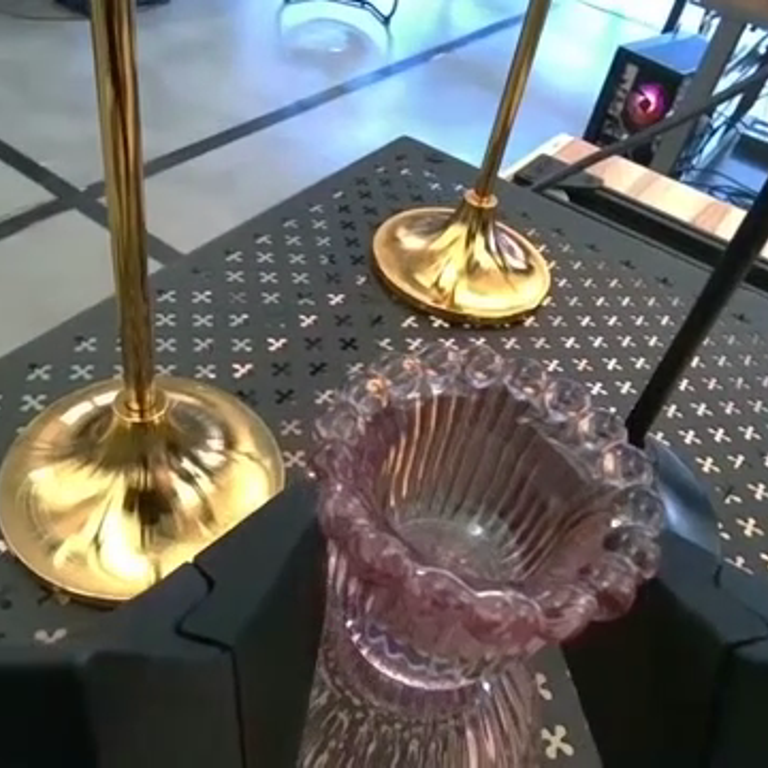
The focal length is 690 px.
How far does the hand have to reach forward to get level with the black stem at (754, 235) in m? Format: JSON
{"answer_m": 0.03}
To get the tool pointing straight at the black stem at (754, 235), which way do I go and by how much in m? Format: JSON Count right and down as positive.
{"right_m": 0.06, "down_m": -0.04}
